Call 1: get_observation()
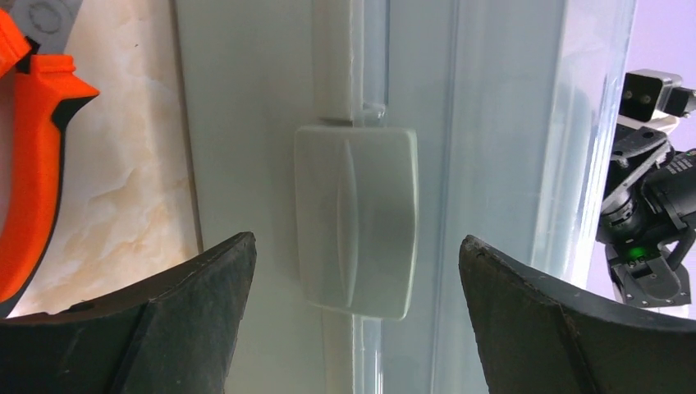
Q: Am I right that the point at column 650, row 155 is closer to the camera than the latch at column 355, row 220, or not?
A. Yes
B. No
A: B.
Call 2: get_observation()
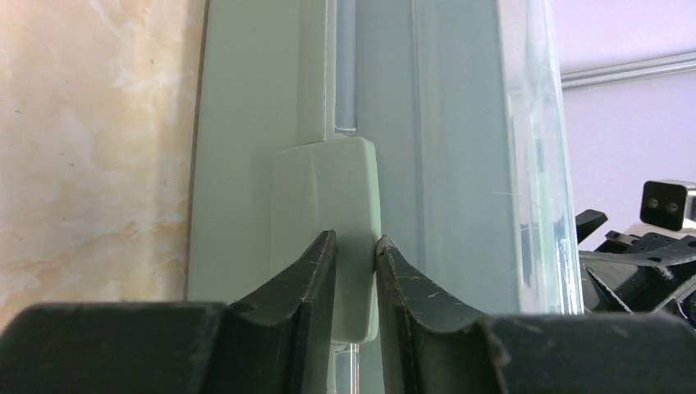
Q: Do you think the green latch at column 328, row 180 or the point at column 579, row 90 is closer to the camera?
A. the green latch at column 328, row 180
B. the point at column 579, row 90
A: A.
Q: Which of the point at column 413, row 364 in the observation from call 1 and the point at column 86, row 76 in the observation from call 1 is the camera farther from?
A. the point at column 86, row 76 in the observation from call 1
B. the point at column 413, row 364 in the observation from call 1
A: B.
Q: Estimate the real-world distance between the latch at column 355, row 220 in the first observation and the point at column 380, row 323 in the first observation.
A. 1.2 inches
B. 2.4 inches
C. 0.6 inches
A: B.
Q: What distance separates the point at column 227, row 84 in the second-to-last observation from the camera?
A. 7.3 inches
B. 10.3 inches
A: A.
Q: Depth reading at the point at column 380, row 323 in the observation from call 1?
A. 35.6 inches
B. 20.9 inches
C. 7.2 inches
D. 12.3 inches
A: C.
